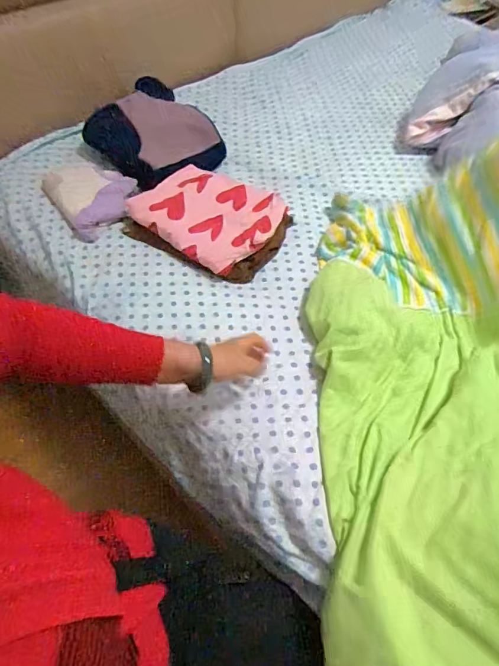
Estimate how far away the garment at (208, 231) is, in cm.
87.6
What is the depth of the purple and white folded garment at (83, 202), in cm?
91.4
